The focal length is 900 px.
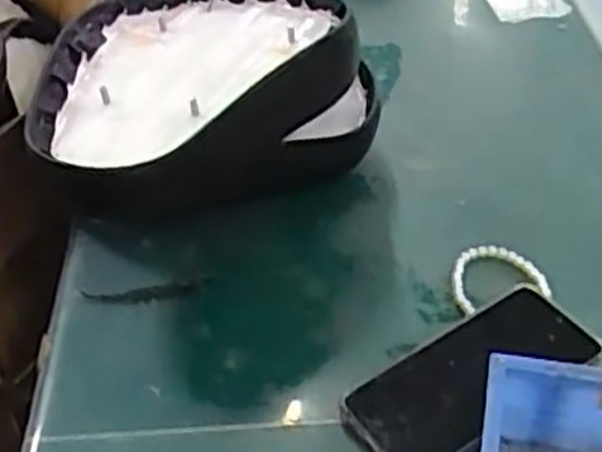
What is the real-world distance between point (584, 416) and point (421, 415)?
10.0 centimetres

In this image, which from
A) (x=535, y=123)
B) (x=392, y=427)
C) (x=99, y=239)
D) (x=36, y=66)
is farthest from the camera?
(x=36, y=66)

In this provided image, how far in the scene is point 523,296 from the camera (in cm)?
63.2

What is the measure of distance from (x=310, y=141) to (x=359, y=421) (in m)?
0.225

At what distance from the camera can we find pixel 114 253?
72.7 cm

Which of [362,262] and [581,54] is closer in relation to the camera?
[362,262]

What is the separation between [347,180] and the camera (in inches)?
29.56

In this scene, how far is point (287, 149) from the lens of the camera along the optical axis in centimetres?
68.7

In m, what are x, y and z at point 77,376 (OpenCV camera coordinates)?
(-0.156, 0.105, 0.626)

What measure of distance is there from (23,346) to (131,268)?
22.0 centimetres

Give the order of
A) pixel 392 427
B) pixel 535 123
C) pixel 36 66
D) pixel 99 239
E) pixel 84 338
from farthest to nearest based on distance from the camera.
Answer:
pixel 36 66 > pixel 535 123 > pixel 99 239 > pixel 84 338 > pixel 392 427

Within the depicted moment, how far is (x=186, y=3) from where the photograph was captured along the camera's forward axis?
771 mm

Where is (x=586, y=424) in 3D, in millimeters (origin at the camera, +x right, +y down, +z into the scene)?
(164, 114, 530)

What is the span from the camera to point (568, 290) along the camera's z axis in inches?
25.29

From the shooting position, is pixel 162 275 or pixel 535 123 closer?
pixel 162 275

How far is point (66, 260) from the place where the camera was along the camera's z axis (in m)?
0.710

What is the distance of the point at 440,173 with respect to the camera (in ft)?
2.504

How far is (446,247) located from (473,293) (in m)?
0.049

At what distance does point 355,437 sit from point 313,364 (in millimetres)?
74

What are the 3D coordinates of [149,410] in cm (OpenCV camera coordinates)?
(-10.1, 12.3, 59.9)

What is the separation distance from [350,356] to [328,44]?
0.742ft

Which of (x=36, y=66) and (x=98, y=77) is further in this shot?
(x=36, y=66)

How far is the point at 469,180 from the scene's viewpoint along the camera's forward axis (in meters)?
0.745
